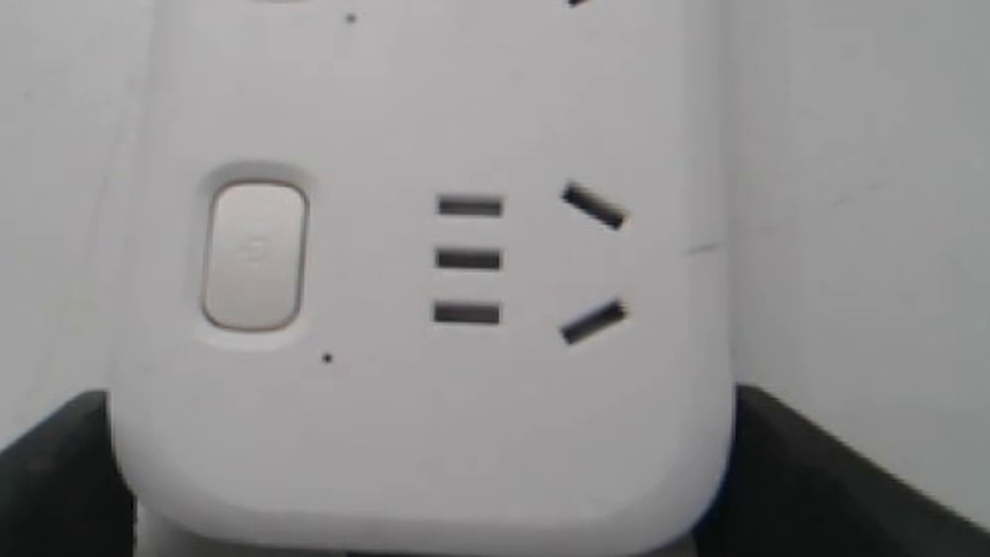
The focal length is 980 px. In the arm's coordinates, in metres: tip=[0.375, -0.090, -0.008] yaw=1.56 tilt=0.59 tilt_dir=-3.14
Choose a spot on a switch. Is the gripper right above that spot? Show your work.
Switch: pixel (257, 217)
Where the gripper would land: (423, 499)
Gap right in the picture ≈ -0.017 m
Gap up in the picture ≈ 0.029 m
Picture right, in the arm's axes = (cos(yaw), sin(yaw)) = (cos(1.56), sin(1.56)) = (0.011, 1.000)
Picture up, in the arm's axes = (-sin(yaw), cos(yaw)) = (-1.000, 0.011)
Move = gap right · picture right + gap up · picture up = -0.017 · (0.011, 1.000) + 0.029 · (-1.000, 0.011) = (-0.029, -0.017) m
Target = tip + move = (0.375, -0.090) + (-0.029, -0.017) = (0.346, -0.107) m
Length of the move = √((-0.029)² + (-0.017)²) = 0.034 m
Lined up (within 0.02 m)? 0.034 ≥ 0.02, so no
